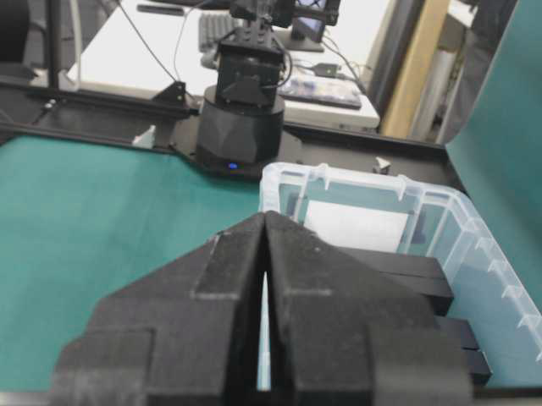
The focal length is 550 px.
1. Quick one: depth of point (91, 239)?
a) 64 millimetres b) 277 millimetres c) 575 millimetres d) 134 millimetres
c
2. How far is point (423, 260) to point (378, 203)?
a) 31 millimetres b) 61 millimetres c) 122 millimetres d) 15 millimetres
b
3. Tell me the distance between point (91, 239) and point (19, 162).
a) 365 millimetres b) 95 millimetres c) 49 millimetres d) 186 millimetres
d
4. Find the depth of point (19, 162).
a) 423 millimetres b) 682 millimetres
b
